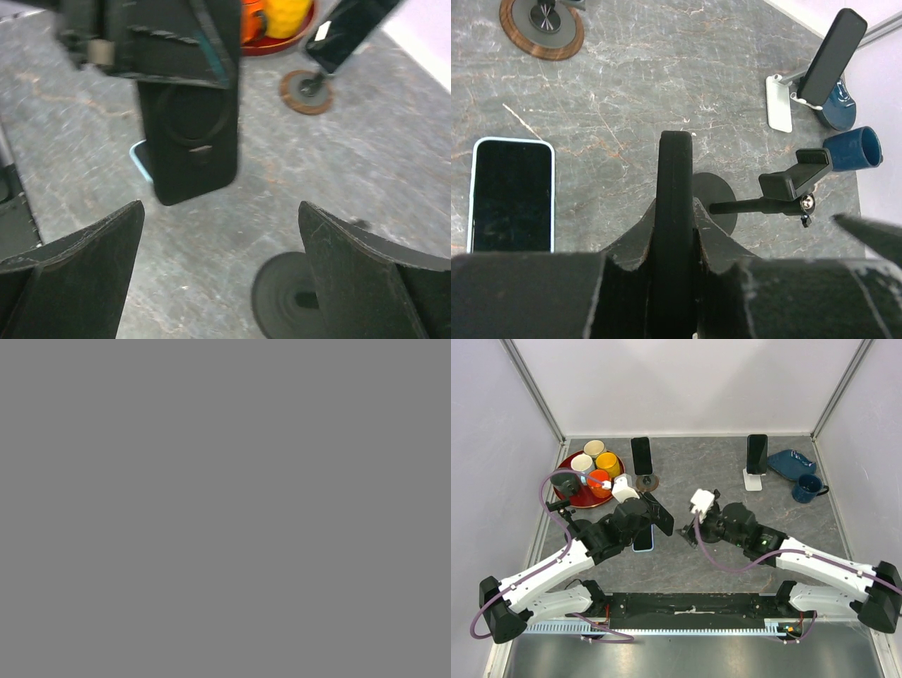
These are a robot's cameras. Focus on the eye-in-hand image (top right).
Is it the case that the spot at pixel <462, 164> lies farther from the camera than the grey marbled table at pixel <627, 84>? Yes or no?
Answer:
No.
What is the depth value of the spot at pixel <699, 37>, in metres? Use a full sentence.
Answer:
Relative to the camera, the spot at pixel <699, 37> sits at a depth of 0.479 metres.
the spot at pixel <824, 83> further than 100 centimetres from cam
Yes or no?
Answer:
No.
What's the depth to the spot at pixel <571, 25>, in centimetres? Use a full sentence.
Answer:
The distance between the lens and the spot at pixel <571, 25> is 35.0 centimetres.
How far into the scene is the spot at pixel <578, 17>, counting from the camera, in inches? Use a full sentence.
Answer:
In camera coordinates, the spot at pixel <578, 17> has a depth of 14.1 inches.
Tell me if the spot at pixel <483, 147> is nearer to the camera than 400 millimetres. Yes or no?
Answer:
Yes.
